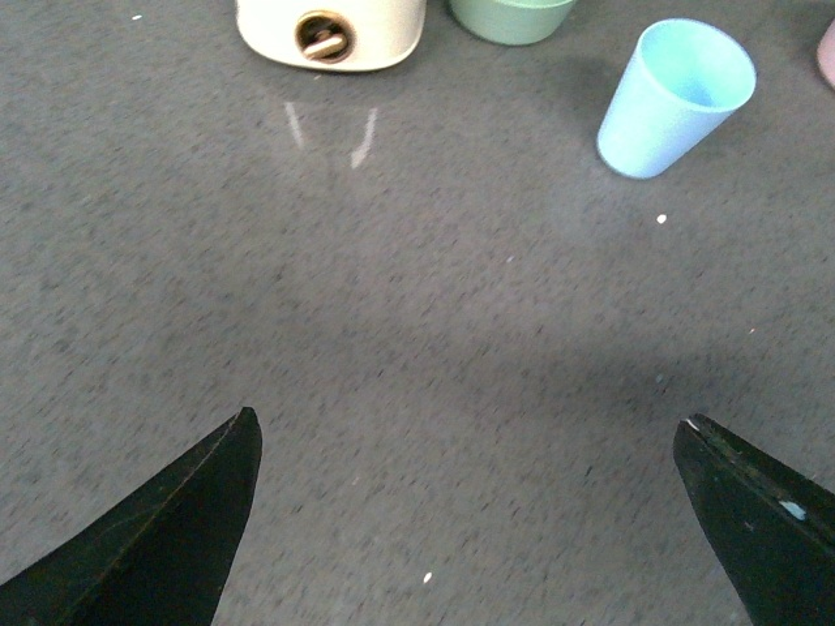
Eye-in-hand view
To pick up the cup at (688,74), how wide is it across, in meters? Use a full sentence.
The breadth of the cup at (688,74) is about 0.069 m.
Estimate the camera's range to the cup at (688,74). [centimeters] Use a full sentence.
In this image, the depth of the cup at (688,74) is roughly 34.7 cm.
